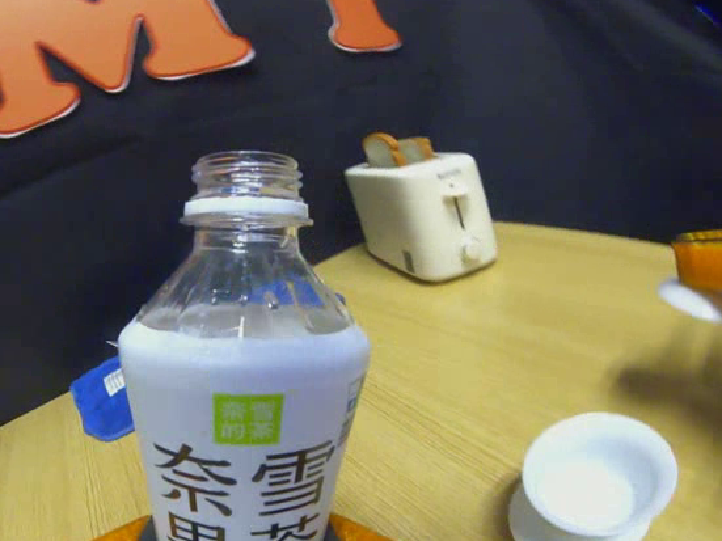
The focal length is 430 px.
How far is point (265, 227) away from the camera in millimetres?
93

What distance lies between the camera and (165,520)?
0.08m

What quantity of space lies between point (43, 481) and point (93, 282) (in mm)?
210

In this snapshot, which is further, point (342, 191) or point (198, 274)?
point (342, 191)

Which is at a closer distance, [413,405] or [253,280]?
[253,280]

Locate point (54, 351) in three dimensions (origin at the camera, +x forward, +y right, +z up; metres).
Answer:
(0.312, -0.287, -0.081)

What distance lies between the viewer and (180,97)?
0.34 meters

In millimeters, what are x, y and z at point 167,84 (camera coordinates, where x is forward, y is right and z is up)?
(330, -161, 208)

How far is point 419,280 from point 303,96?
25.4 centimetres

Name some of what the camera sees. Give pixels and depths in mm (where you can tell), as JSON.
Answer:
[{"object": "table", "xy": [467, 389], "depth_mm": 223}, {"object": "teacup", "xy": [598, 487]}, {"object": "water bottle", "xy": [244, 415]}]

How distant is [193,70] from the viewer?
0.34 meters

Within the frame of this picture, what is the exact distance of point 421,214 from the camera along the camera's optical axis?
0.33m

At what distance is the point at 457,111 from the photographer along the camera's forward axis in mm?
617

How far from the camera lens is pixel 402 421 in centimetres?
21.0

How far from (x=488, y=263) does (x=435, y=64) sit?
41.3cm

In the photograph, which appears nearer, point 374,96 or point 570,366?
point 570,366

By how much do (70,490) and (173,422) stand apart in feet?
0.74

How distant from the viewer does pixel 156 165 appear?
341 millimetres
